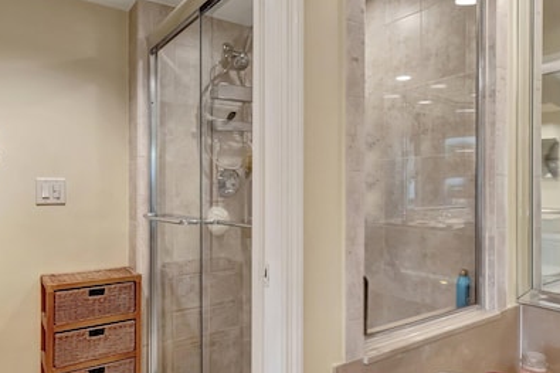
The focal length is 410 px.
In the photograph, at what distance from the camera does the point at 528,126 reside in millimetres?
1562

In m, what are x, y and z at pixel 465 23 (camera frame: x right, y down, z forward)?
(0.69, -0.60, 1.56)

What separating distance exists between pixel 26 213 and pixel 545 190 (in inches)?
92.2

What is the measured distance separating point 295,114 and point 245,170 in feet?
2.64

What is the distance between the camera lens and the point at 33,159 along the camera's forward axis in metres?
2.10

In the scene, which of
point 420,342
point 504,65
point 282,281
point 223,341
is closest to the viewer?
point 282,281

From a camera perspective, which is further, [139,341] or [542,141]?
[139,341]

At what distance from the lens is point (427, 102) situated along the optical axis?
1.70 m

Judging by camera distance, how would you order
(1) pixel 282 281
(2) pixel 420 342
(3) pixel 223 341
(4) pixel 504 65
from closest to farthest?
1. (1) pixel 282 281
2. (2) pixel 420 342
3. (4) pixel 504 65
4. (3) pixel 223 341

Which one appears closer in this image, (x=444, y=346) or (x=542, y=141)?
(x=444, y=346)

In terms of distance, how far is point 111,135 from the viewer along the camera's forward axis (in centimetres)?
232

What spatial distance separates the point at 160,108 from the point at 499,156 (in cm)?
165

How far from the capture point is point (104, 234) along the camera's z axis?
89.9 inches

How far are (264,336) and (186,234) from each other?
1160 mm

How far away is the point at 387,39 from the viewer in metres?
1.64

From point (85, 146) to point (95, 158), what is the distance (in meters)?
0.08

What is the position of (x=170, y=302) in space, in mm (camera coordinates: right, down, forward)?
(-587, 628, 2204)

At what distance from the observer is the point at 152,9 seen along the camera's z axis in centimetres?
227

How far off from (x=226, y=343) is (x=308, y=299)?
1098 mm

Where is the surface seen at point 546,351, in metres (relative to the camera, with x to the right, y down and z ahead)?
(0.95, 0.59, 1.45)

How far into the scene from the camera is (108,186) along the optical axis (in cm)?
231

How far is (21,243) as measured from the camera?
207 cm

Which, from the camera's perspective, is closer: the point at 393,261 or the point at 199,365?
the point at 393,261
